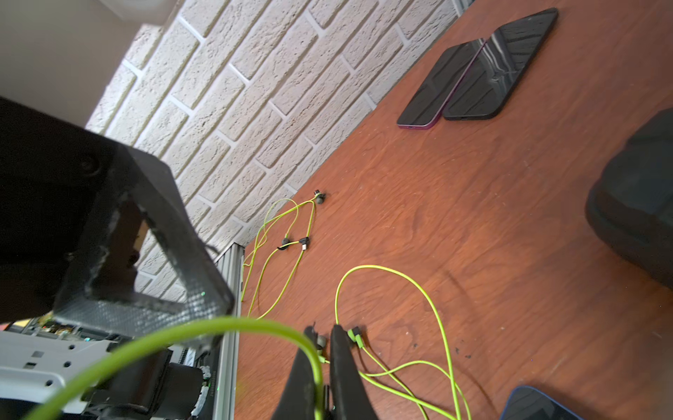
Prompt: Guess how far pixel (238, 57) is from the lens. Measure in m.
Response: about 0.443 m

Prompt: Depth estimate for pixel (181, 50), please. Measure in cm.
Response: about 41.6 cm

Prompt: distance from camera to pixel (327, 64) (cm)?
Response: about 48.3 cm

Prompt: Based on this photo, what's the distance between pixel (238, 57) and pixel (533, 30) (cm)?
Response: about 44.1 cm

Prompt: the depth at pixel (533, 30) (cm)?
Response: about 26.8 cm

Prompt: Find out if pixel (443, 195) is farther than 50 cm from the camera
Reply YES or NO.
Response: NO

